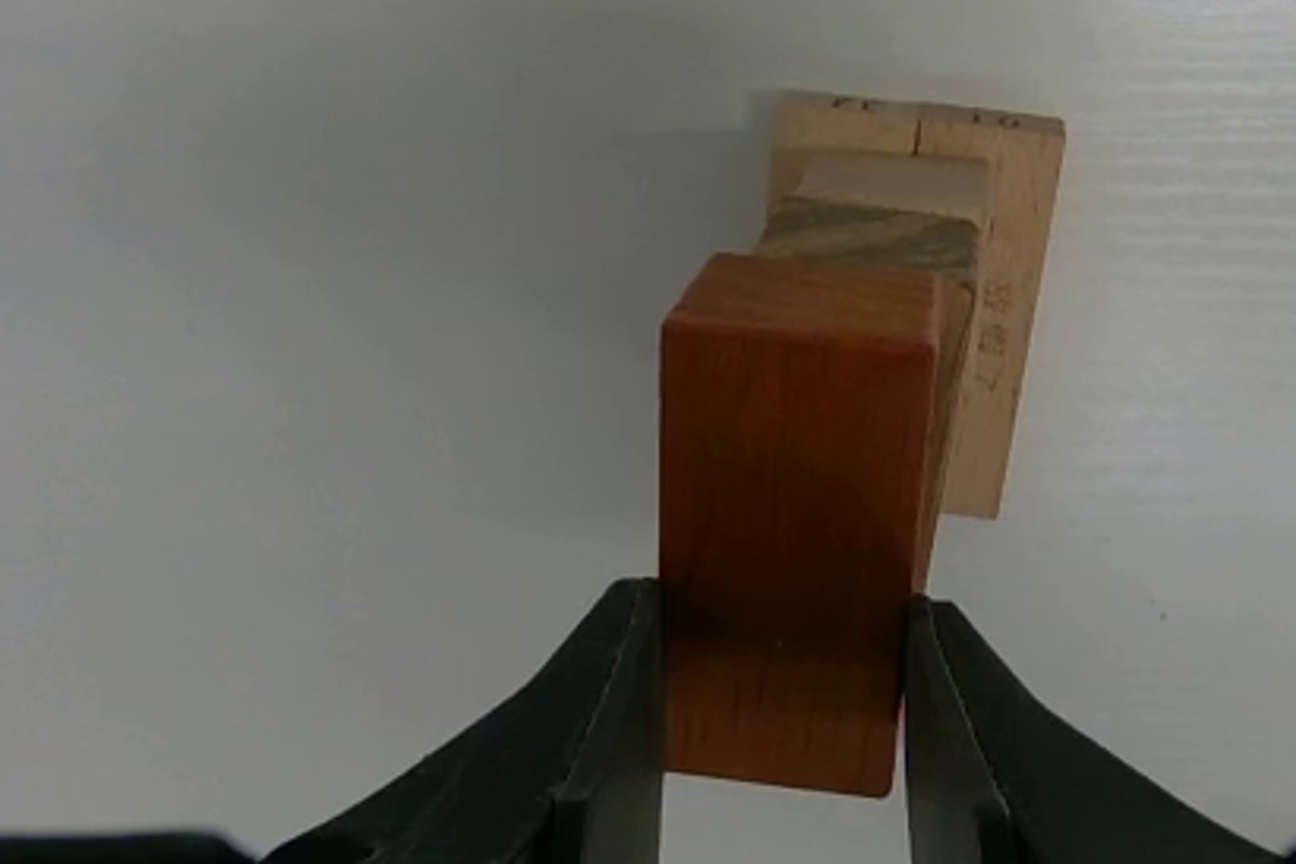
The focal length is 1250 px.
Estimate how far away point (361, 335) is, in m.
0.257
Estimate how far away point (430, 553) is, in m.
0.279
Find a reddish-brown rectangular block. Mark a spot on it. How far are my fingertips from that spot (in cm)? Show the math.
Where the fingertips would meet: at (781, 618), depth ≈ 14.9 cm
Reddish-brown rectangular block: at (799, 361), depth ≈ 12.8 cm
Ahead = object depth - fingertip depth = 12.8 - 14.9 = -2.1 cm
Right of the fingertips ≈ 0.2 cm
Down from the fingertips ≈ -2.9 cm
Straight-line distance = √(ahead² + right² + down²) = √((-2.1)² + 0.2² + (-2.9)²) = 3.6 cm
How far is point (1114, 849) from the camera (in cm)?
7.2
